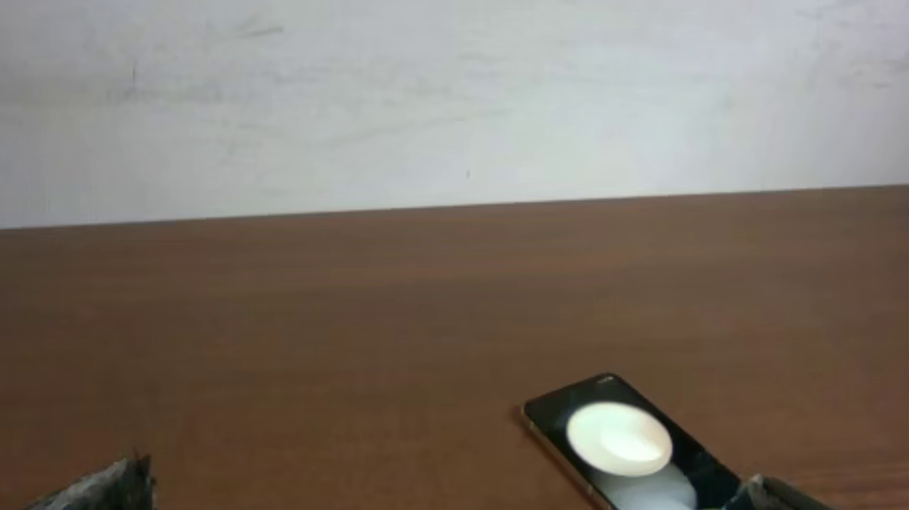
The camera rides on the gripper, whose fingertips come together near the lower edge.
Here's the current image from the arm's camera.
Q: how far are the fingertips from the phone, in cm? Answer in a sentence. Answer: From the end effector fingertips to the phone it is 25.4 cm.
